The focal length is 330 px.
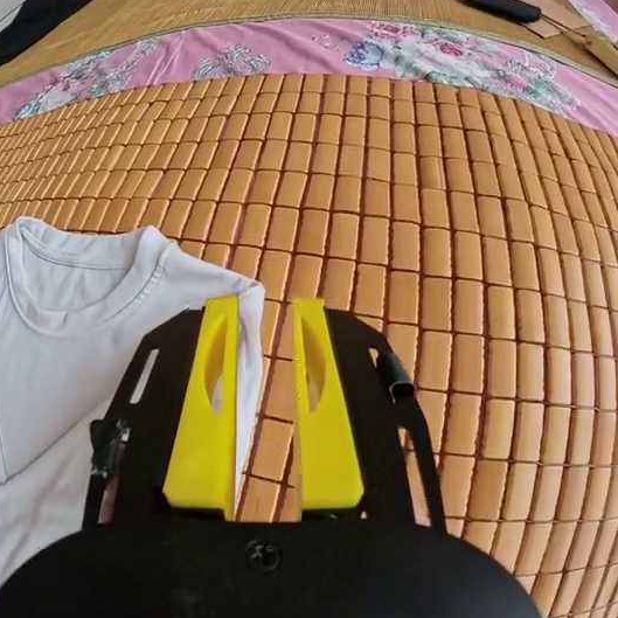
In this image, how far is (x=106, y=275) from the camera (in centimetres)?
25.3

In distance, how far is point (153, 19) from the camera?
0.469 metres

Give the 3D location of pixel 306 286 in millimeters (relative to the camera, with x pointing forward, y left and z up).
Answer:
(251, 2, 17)

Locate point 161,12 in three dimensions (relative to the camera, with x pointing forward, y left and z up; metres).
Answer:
(0.478, 0.293, 0.638)

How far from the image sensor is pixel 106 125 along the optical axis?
344mm

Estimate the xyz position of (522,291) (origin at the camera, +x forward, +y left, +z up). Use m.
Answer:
(0.233, -0.171, 0.012)

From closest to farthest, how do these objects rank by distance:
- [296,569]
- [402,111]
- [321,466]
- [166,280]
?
[296,569] < [321,466] < [166,280] < [402,111]

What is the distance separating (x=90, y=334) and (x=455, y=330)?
0.293 metres

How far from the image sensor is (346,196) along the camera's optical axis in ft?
0.894

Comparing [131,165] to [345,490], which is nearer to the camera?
[345,490]

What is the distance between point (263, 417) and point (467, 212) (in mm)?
233

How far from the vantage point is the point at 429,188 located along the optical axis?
270 mm

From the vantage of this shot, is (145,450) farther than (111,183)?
No

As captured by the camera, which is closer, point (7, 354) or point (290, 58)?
point (7, 354)

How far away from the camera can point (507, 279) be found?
23.7 cm

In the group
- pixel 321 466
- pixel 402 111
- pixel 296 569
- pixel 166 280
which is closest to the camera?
pixel 296 569

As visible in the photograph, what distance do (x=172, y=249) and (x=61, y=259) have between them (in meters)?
0.142

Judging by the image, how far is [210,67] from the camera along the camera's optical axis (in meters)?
0.363

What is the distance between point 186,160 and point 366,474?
335 mm

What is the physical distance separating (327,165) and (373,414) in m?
0.262

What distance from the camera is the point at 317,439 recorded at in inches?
2.78

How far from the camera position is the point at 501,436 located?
202 mm

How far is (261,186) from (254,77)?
0.605ft
